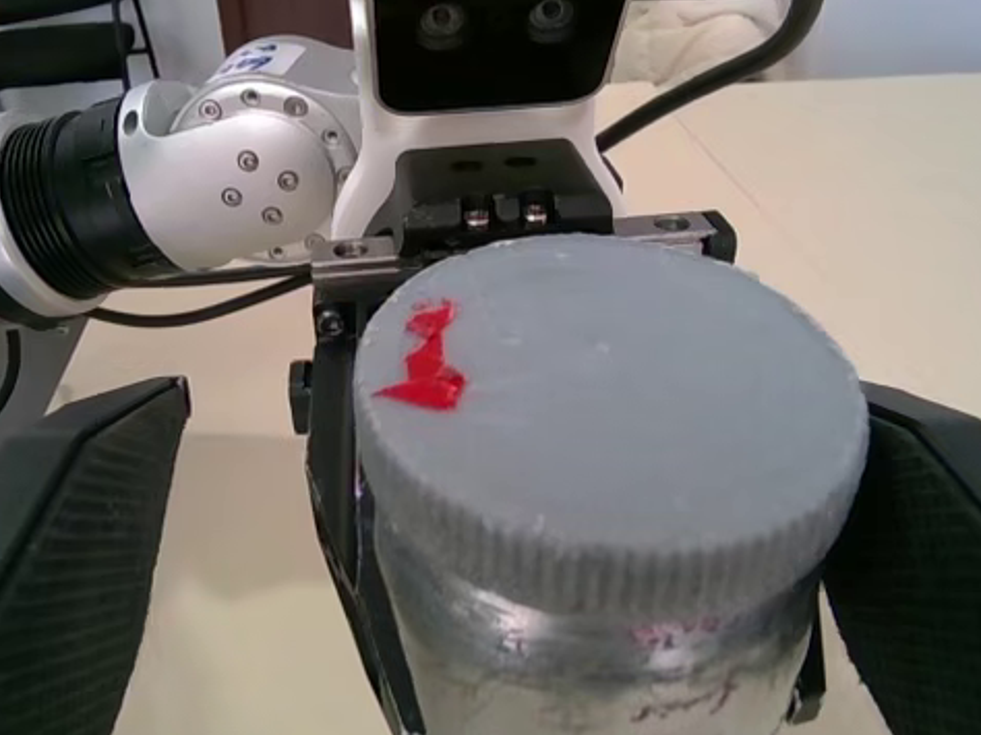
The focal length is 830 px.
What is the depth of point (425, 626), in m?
0.08
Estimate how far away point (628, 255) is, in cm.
9.1
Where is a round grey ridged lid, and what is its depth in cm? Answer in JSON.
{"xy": [605, 423], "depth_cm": 7.1}
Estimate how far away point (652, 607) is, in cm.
6.5
